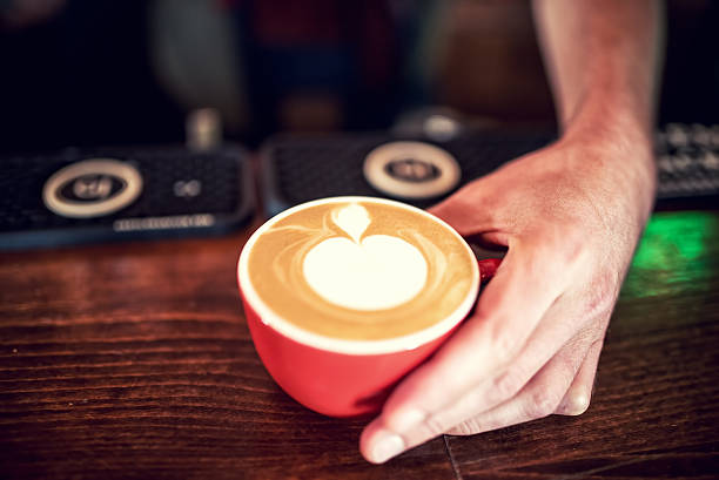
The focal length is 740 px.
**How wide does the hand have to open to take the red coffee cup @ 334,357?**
9 centimeters

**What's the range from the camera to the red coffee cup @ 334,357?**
29 centimeters

